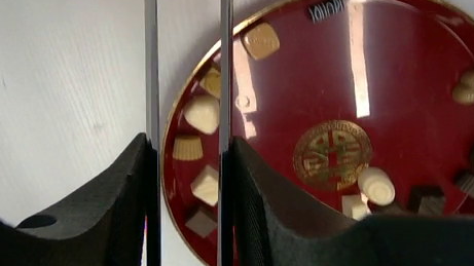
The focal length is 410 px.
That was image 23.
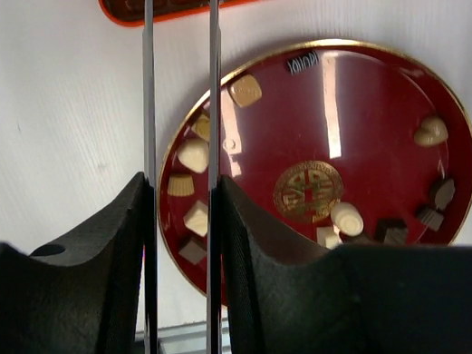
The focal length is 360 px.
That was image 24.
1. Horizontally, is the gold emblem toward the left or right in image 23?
right
